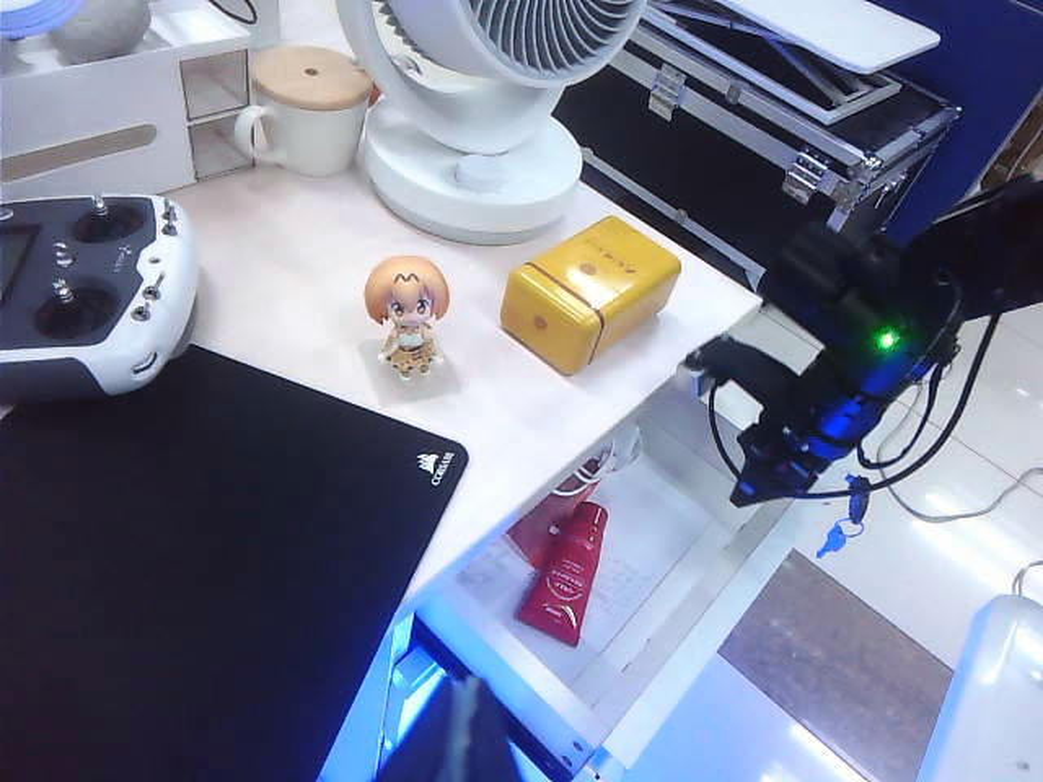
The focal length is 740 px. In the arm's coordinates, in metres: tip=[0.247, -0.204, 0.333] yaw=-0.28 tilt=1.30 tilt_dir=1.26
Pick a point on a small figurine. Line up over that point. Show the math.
Small figurine: at (408, 292)
Going straight down, the gripper lands: below the picture
Offset right in the picture ≈ -0.051 m
Offset up in the picture ≈ 0.345 m
Picture right, in the arm's axes = (cos(yaw), sin(yaw)) = (cos(-0.28), sin(-0.28)) = (0.961, -0.276)
Picture up, in the arm's axes = (-sin(yaw), cos(yaw)) = (0.276, 0.961)
Move = offset right × picture right + offset up × picture up = -0.051 × (0.961, -0.276) + 0.345 × (0.276, 0.961) = (0.046, 0.346) m
New position = tip + move = (0.247, -0.204) + (0.046, 0.346) = (0.293, 0.142) m
Distance to move = √(0.046² + 0.346²) = 0.349 m
Lined up already (within 0.02 m)? 0.349 ≥ 0.02, so no
